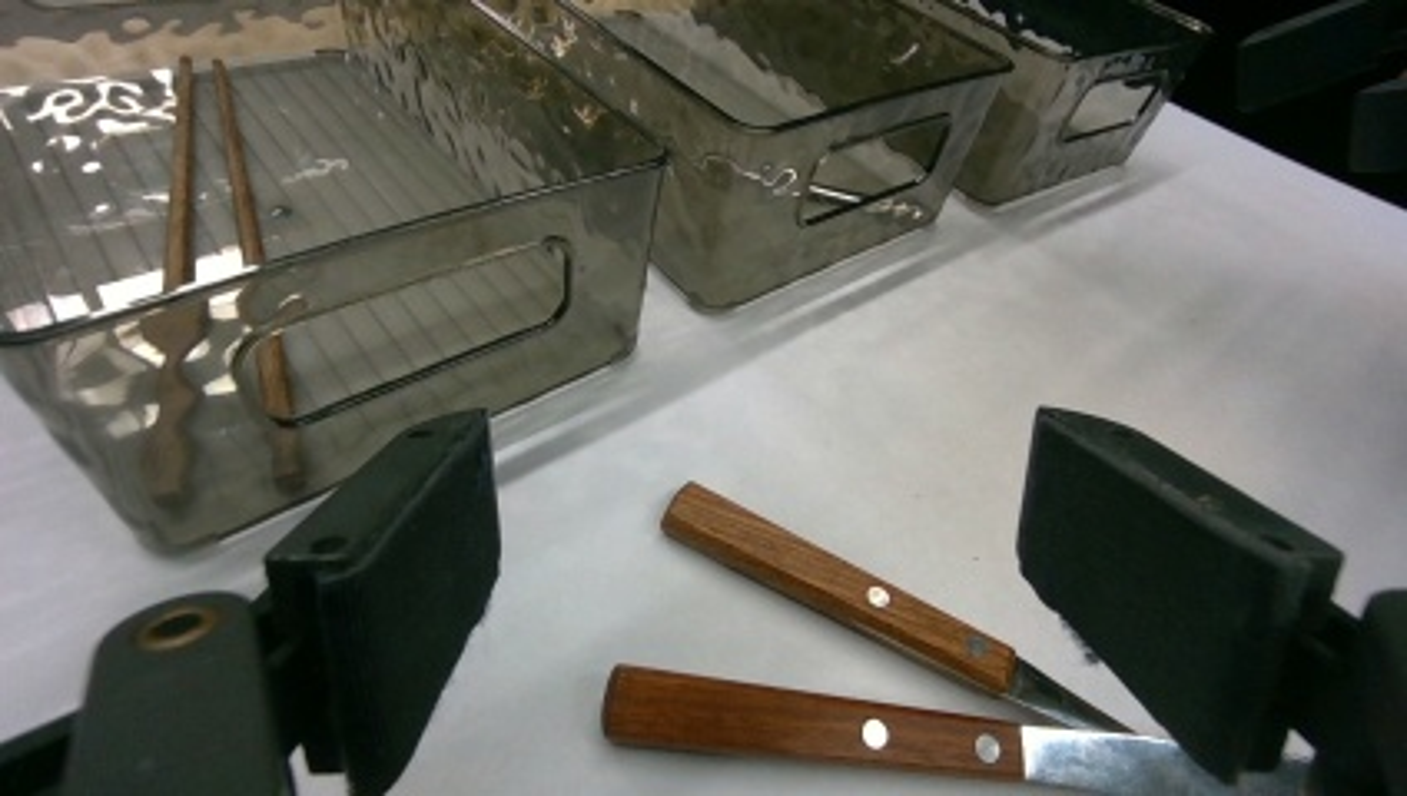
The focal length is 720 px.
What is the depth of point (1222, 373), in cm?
30.5
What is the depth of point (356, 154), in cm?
30.4
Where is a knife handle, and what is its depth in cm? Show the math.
Location: (711, 522)
Edges: (672, 505), (1013, 675)
Size in the image = sqrt((1013 - 672)^2 + (675 - 505)^2) = 381 px
Real size ≈ 9.7 cm
Depth = focal length * real size / size in the image = 720 * 9.7 / 381 = 18.3 cm
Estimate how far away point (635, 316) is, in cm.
23.7
